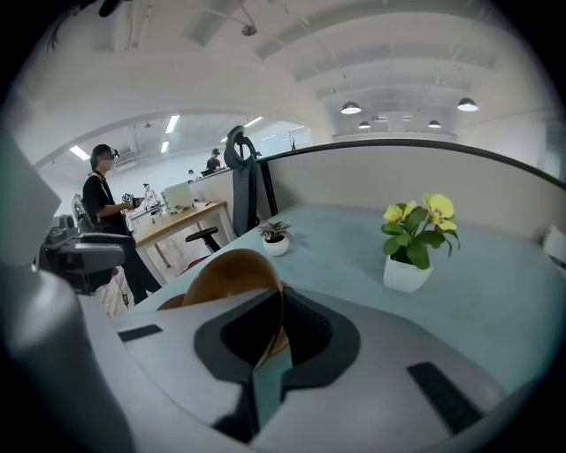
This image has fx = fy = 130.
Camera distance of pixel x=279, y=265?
From the viewpoint of this photo, pixel x=279, y=265 is 0.292m away.
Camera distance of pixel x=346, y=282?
From the viewpoint of this photo, pixel x=346, y=282 is 0.215m away.
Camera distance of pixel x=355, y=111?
From the viewpoint of this photo, pixel x=355, y=111 is 2.587m away.
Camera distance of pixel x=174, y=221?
From the viewpoint of this photo, pixel x=174, y=221 is 0.860m away.
